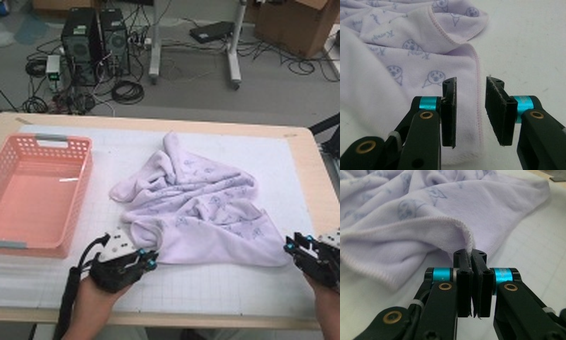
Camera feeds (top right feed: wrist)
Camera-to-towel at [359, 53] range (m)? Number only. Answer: 0.173
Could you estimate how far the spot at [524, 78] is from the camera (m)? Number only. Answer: 0.181
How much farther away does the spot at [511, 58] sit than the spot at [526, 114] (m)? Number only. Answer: 0.135
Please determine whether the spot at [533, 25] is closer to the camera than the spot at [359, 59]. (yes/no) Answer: no
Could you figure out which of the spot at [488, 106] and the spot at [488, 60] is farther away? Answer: spot at [488, 60]
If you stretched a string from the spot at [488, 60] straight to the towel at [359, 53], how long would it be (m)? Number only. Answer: 0.154
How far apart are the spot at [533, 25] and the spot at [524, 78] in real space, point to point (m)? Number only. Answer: 0.126
